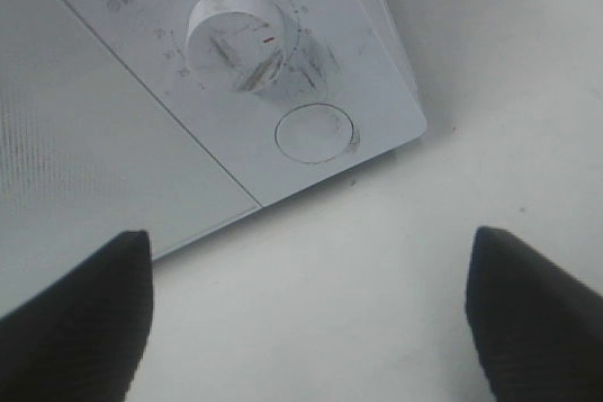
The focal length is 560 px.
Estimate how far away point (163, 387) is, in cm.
26.5
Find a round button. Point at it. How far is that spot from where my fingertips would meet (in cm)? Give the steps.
Where the fingertips would meet: pixel (309, 270), depth ~ 12.0 cm
Round button: pixel (314, 133), depth ~ 25.4 cm
Ahead = object depth - fingertip depth = 25.4 - 12.0 = 13.4 cm
Right of the fingertips ~ 0.3 cm
Down from the fingertips ~ -2.7 cm
Distance = sqrt(ahead**2 + right**2 + down**2) = sqrt(13.4**2 + 0.3**2 + (-2.7)**2) = 13.7 cm
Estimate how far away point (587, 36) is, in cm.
27.9
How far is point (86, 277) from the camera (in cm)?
9.3
